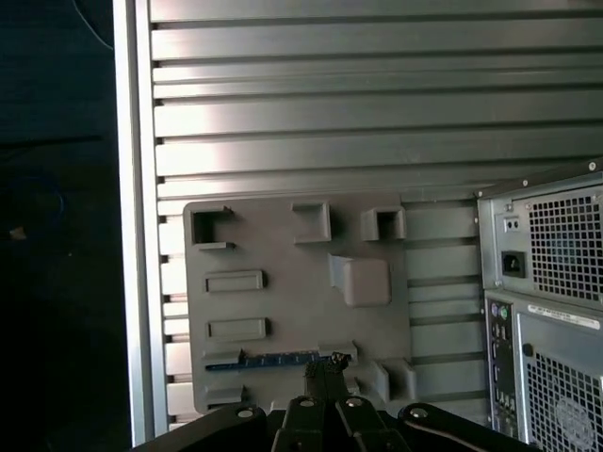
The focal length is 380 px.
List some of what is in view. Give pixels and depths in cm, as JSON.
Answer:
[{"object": "slatted worktop", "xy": [329, 113], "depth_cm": 38.2}, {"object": "grey fixture plate", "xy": [283, 236], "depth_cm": 36.9}]

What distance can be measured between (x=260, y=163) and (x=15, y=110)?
1248 millimetres

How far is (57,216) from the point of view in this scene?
3.882 feet

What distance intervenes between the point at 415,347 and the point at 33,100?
4.577 feet

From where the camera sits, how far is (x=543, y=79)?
391 mm

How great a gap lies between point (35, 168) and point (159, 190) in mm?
1093

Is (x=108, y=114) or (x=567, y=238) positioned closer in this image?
(x=567, y=238)

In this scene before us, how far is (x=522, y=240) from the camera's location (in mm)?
332

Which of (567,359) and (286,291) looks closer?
(567,359)

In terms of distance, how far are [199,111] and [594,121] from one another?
41.6 cm

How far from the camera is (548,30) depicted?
1.287 feet

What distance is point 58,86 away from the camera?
120.5 centimetres

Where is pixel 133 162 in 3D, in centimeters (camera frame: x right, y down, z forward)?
(-16.7, -6.9, 37.2)

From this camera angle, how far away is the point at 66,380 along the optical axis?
116.3cm

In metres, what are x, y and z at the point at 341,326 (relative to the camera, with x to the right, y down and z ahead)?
(0.041, 0.094, 0.370)

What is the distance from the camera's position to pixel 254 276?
0.358 m

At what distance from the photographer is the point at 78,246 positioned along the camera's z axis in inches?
46.46

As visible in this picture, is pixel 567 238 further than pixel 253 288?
No
